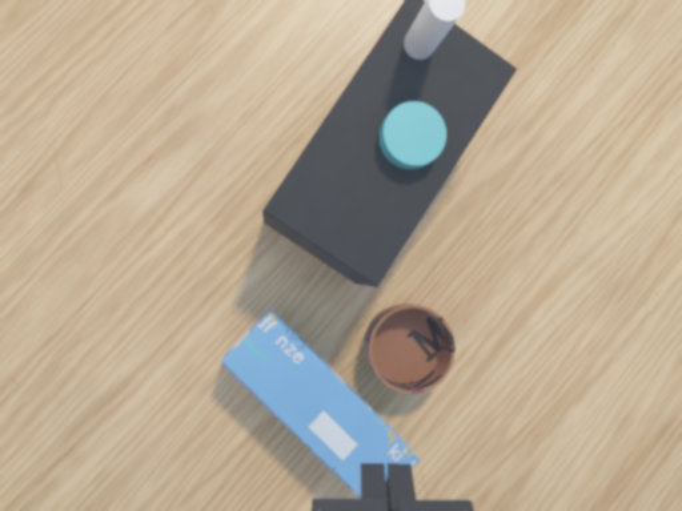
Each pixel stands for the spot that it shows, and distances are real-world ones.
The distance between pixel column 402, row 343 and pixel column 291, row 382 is 50 millimetres.
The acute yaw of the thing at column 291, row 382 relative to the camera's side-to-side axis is 45°.
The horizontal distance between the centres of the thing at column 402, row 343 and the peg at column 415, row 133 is 74 millimetres.
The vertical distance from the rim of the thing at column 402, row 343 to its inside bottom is 12 millimetres.
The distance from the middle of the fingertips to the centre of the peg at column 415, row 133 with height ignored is 100 millimetres.
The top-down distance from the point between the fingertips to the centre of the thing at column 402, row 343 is 35 millimetres.
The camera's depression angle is 82°.
